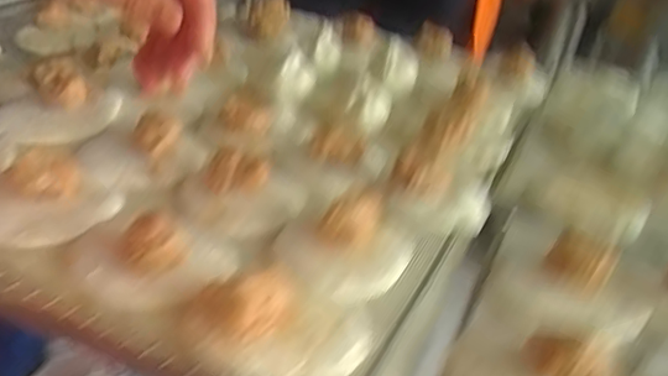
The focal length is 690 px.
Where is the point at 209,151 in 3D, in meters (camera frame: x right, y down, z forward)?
(-0.102, -0.030, 0.570)

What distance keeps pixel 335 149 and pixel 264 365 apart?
26.8cm

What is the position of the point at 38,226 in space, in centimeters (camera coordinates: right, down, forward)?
(-18.7, 2.5, 43.7)

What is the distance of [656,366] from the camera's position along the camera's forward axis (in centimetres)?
40.8

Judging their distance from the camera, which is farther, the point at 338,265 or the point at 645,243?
the point at 645,243

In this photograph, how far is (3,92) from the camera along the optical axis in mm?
689

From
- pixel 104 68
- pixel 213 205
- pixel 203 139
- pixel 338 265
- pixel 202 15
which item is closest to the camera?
pixel 202 15

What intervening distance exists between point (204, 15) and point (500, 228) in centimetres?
28.9

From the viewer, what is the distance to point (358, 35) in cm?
84.3

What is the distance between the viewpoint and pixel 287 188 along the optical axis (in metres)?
0.53

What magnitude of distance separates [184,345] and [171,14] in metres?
0.18

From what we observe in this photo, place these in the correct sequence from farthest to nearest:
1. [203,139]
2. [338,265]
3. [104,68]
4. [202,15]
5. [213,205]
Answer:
[104,68], [203,139], [213,205], [338,265], [202,15]

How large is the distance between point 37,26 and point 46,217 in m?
0.47

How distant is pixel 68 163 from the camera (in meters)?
0.50

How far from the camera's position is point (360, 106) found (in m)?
0.64

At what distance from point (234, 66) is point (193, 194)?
0.27 metres

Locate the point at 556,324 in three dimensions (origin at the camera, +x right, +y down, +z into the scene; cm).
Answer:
(13.0, 8.0, 40.6)

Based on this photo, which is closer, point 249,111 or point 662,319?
point 662,319

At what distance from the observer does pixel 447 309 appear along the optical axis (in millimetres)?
477

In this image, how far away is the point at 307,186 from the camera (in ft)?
1.75

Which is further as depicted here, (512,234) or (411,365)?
(512,234)

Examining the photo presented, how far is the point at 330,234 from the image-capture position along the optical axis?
0.46m

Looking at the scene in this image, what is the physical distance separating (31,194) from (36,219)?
25 millimetres
